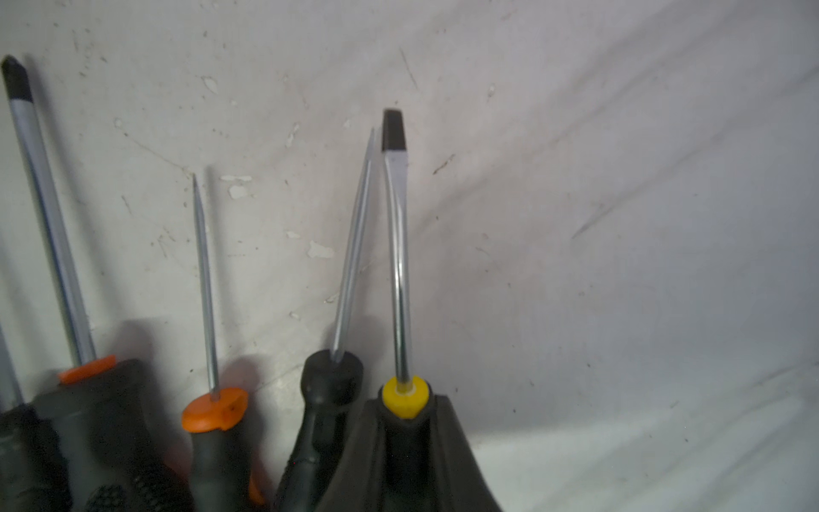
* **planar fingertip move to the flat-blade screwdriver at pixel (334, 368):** 2.4cm left, then 1.3cm up
